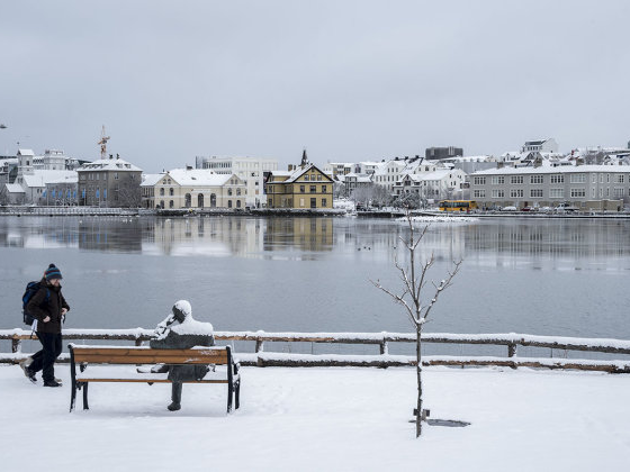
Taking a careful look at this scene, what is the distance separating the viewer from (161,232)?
2574 inches

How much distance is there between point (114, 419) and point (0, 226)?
74631 millimetres

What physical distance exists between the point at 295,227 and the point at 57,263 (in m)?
43.4

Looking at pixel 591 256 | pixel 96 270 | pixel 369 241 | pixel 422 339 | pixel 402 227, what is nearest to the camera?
pixel 422 339

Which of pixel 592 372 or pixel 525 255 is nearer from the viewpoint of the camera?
pixel 592 372

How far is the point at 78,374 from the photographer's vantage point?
894 centimetres

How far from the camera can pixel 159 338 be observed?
27.8ft

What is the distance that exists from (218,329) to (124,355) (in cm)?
944

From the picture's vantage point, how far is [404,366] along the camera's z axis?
11.0 metres

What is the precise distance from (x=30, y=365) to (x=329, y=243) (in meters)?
41.0

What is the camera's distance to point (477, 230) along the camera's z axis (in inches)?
2591

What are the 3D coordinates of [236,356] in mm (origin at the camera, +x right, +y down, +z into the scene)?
(-1230, 1904, 10613)

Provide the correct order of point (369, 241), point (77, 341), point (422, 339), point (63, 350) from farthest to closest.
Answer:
point (369, 241), point (77, 341), point (63, 350), point (422, 339)

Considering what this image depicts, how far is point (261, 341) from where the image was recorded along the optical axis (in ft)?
35.8

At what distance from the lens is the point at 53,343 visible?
9.25 metres

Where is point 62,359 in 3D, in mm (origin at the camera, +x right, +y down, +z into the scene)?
(-4027, 1965, 10745)

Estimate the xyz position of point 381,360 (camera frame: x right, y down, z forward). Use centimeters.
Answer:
(108, 201, 1093)

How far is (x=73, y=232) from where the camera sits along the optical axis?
211ft

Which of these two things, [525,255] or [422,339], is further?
[525,255]

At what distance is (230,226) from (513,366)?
68.9 m

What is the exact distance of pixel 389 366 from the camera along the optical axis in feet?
36.0

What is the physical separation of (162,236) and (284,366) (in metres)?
48.7

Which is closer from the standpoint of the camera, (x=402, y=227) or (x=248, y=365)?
(x=248, y=365)
